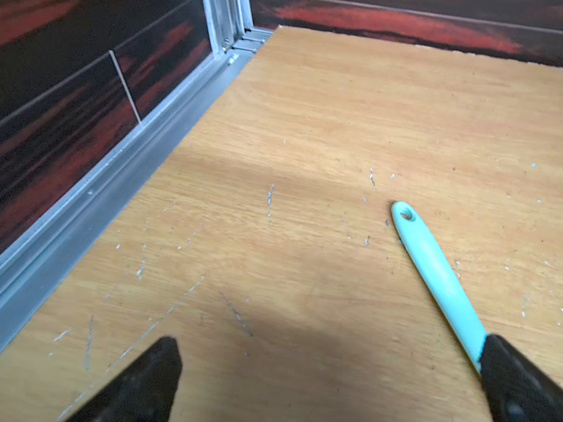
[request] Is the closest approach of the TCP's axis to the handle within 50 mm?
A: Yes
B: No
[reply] B
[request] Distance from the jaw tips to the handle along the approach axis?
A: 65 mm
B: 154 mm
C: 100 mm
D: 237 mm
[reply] C
